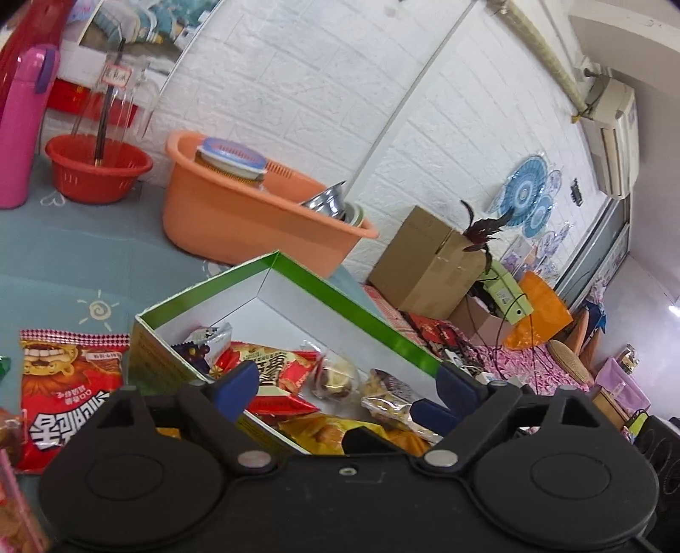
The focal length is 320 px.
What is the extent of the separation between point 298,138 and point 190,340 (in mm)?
495

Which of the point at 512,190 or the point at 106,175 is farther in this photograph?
the point at 512,190

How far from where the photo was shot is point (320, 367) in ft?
0.95

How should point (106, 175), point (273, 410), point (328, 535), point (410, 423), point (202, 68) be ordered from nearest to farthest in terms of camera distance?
point (328, 535) → point (273, 410) → point (410, 423) → point (106, 175) → point (202, 68)

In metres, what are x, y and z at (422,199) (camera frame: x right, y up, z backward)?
(0.204, 0.257, -0.838)

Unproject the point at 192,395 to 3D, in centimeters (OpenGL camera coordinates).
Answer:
(-4.6, -3.1, -8.2)

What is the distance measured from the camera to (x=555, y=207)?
1.24 m

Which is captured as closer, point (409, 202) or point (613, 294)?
point (409, 202)

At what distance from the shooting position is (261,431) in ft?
0.52

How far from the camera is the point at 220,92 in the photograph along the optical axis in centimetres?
44.7

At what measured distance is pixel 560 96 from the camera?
80.3cm

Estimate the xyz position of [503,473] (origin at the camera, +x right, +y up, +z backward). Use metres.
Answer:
(0.032, -0.038, -0.052)

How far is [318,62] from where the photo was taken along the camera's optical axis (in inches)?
19.20

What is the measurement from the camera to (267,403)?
207mm

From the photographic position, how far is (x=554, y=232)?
137.8 centimetres

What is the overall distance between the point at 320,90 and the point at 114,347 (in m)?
0.57

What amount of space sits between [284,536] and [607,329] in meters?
3.85

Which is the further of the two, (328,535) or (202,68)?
(202,68)

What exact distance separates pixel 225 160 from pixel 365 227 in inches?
9.39

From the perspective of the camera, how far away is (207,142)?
0.39 meters

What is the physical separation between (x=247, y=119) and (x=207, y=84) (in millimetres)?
109

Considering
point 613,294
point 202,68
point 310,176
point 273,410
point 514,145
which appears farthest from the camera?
point 613,294

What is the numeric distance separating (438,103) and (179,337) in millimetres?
747
